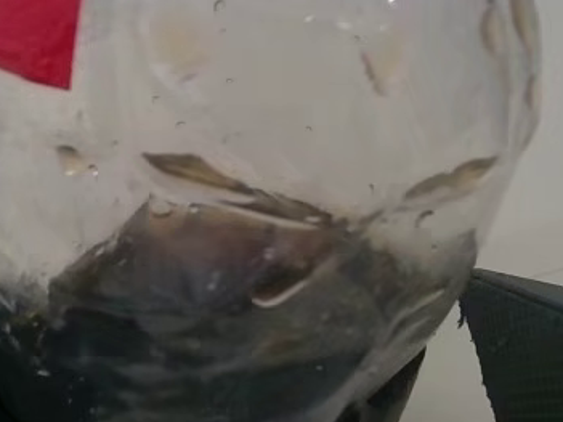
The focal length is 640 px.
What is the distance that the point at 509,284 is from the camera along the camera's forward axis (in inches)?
3.59

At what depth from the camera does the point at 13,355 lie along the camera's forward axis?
0.238 ft

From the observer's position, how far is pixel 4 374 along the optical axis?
0.074 m

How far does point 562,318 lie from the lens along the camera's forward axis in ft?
0.258

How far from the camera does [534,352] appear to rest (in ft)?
0.272

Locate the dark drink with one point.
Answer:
(201, 389)
